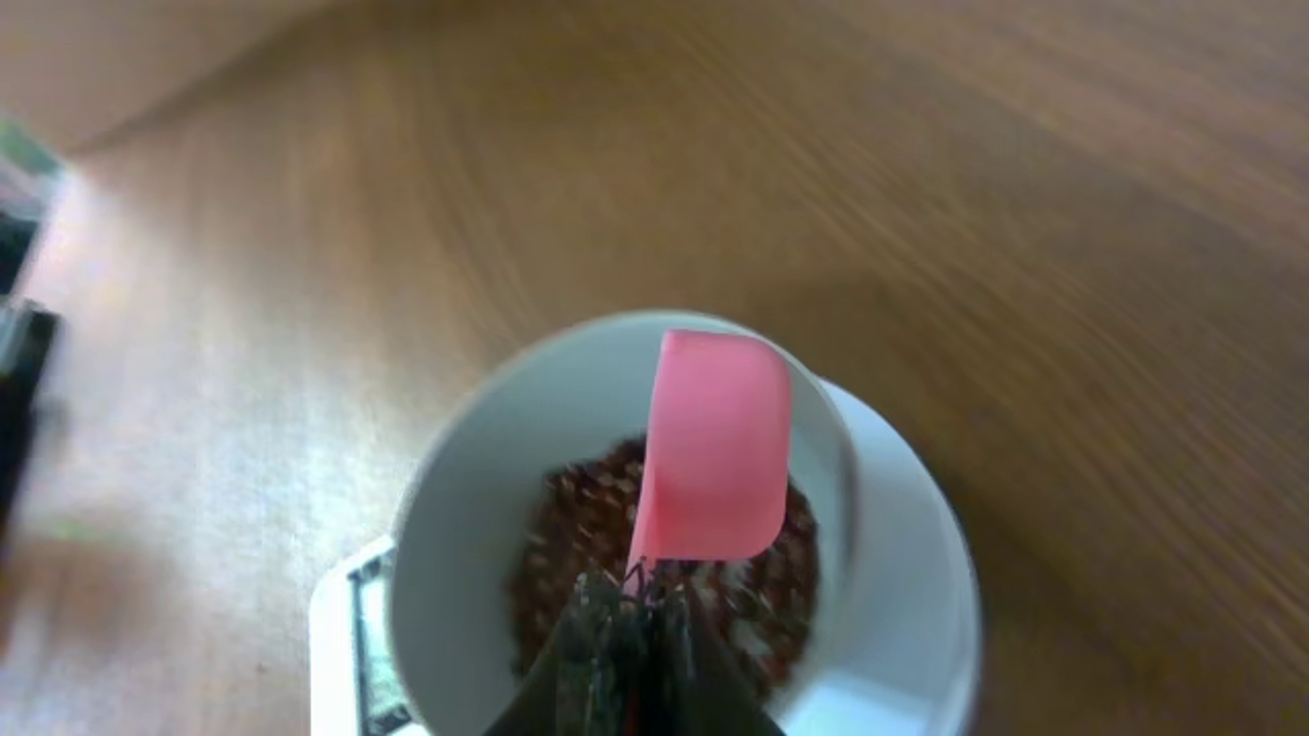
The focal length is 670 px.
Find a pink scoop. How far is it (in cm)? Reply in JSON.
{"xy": [710, 510], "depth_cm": 10.2}
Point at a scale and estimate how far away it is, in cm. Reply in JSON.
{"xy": [896, 685], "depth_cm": 16.0}
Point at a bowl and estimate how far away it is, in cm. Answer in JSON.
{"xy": [561, 401], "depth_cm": 20.5}
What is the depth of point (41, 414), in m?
0.449
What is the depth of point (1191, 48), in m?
0.296
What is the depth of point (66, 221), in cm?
64.2
